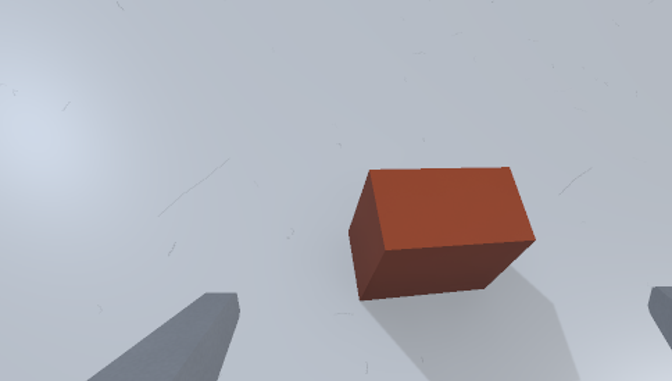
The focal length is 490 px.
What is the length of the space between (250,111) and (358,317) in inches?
4.62

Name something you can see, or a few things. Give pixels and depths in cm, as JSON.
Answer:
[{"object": "block", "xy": [436, 230], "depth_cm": 17.2}]

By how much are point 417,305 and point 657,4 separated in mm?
343

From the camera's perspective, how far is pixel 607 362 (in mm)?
205

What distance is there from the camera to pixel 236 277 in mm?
205

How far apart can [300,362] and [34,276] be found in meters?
0.104

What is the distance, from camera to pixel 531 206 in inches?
9.70

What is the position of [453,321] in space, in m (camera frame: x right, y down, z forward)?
(0.051, 0.057, 0.206)

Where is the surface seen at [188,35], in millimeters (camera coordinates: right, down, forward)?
(-77, -82, 276)

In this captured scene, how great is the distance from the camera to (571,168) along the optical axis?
26.5 centimetres

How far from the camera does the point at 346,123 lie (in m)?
0.259

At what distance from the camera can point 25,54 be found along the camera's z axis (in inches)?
9.93

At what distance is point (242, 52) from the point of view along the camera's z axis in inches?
10.83

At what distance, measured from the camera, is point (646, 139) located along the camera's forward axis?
0.945 feet
